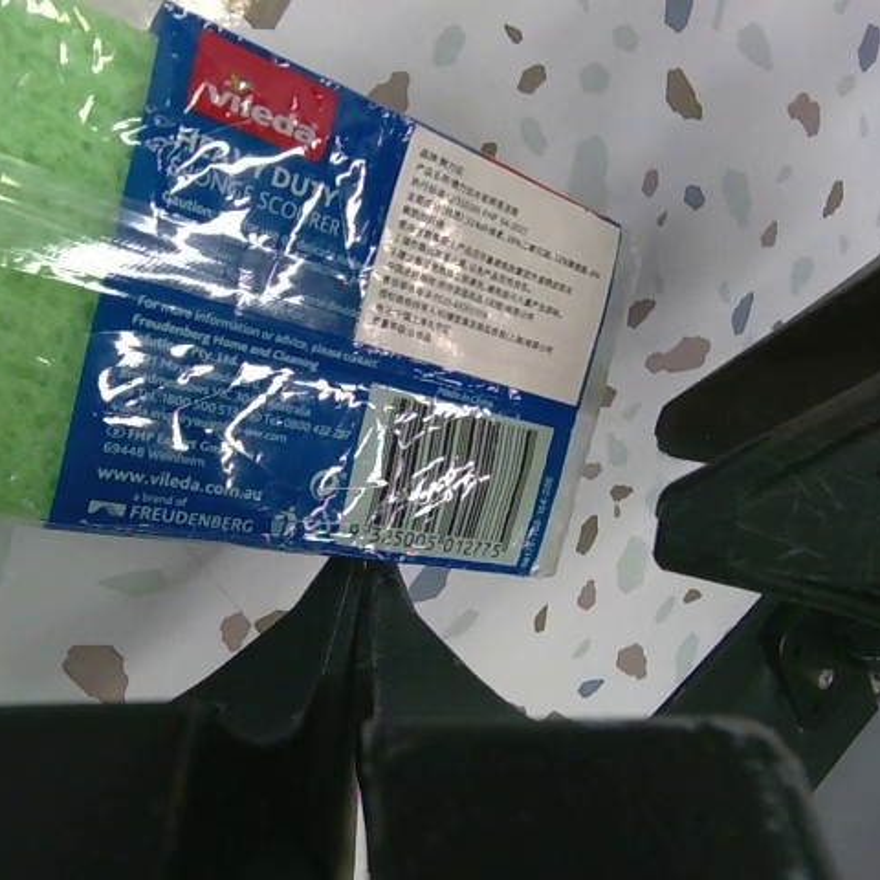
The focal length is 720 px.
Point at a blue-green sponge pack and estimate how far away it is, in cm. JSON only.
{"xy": [178, 292], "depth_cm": 10.1}
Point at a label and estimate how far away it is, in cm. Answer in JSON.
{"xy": [264, 402], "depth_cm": 11.1}
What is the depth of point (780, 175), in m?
0.250
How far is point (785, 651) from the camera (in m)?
0.301
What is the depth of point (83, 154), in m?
0.092
